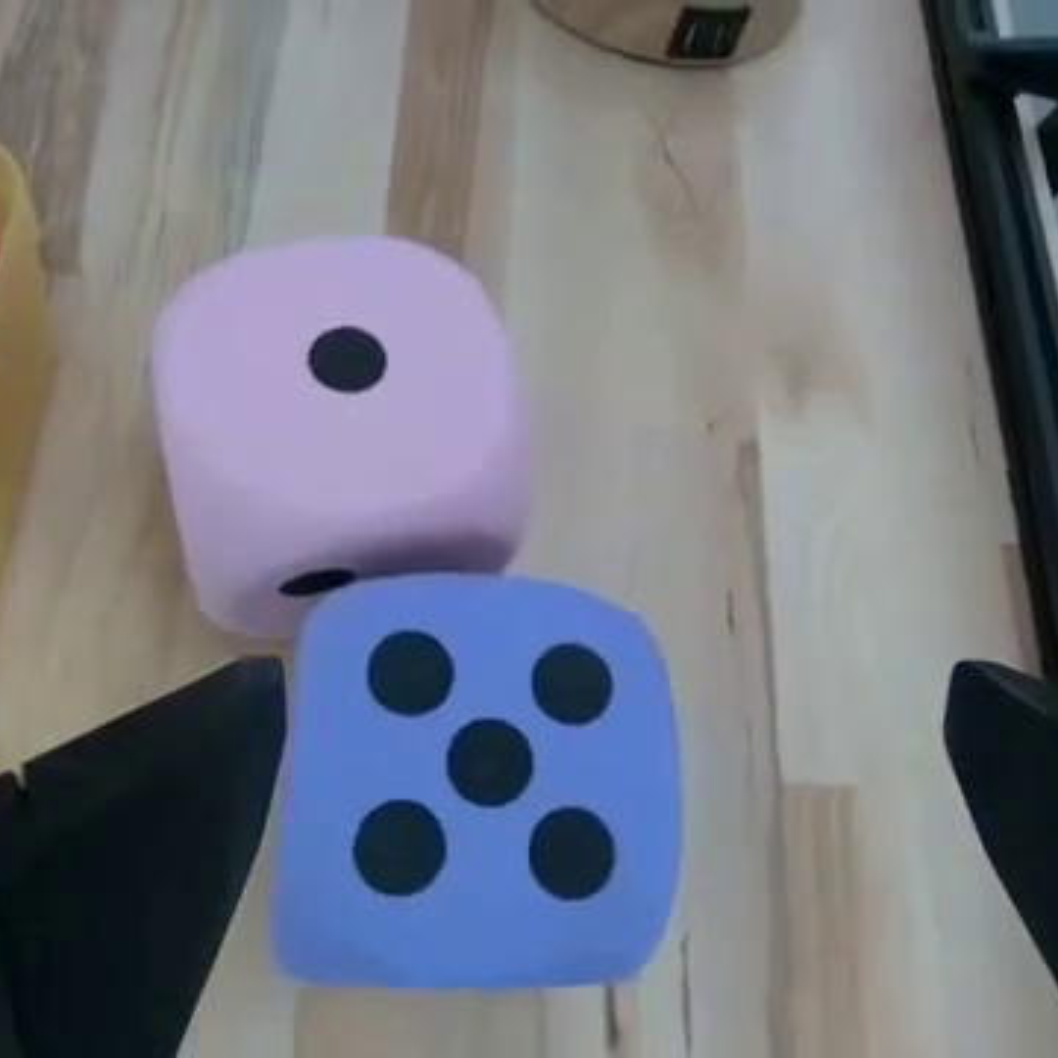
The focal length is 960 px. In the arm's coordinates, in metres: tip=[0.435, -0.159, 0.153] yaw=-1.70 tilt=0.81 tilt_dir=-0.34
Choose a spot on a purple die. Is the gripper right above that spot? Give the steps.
Purple die: pixel (480, 803)
Where the gripper would land: (495, 801)
Error right in the picture ≈ -0.003 m
Error up in the picture ≈ -0.001 m
Picture right, in the arm's axes = (cos(yaw), sin(yaw)) = (cos(-1.70), sin(-1.70)) = (-0.129, -0.992)
Picture up, in the arm's axes = (-sin(yaw), cos(yaw)) = (0.992, -0.129)
Move = error right * picture right + error up * picture up = -0.003 * (-0.129, -0.992) + (-0.001) * (0.992, -0.129) = (-0.001, 0.003) m
Goal = tip + move = (0.435, -0.159) + (-0.001, 0.003) = (0.434, -0.156) m
Distance to move = sqrt((-0.001)^2 + 0.003^2) = 0.003 m
Lined up (within 0.02 m)? 0.003 < 0.02, so yes
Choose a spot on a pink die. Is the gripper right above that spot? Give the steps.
Pink die: pixel (342, 424)
Where the gripper would land: (495, 801)
Error right in the picture ≈ -0.035 m
Error up in the picture ≈ 0.076 m
Picture right, in the arm's axes = (cos(yaw), sin(yaw)) = (cos(-1.70), sin(-1.70)) = (-0.129, -0.992)
Picture up, in the arm's axes = (-sin(yaw), cos(yaw)) = (0.992, -0.129)
Move = error right * picture right + error up * picture up = -0.035 * (-0.129, -0.992) + 0.076 * (0.992, -0.129) = (0.080, 0.025) m
Goal = tip + move = (0.435, -0.159) + (0.080, 0.025) = (0.515, -0.134) m
Distance to move = sqrt(0.080^2 + 0.025^2) = 0.084 m
Lined up (within 0.02 m)? 0.084 >= 0.02, so no
